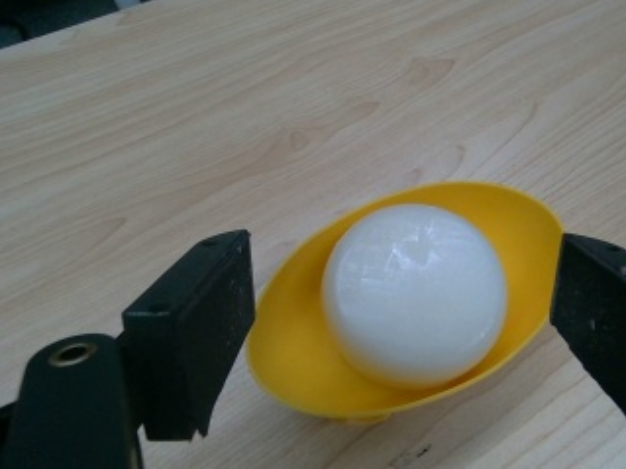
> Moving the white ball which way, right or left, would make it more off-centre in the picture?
right
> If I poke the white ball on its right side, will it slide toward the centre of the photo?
yes
